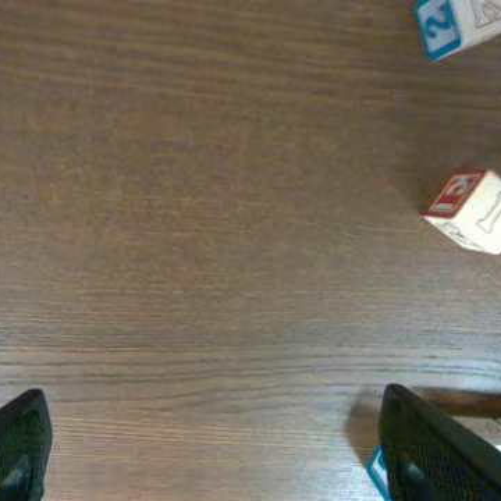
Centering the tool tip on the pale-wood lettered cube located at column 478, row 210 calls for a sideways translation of 4.9 inches right.
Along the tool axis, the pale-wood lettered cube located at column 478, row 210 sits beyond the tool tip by 5.2 inches.
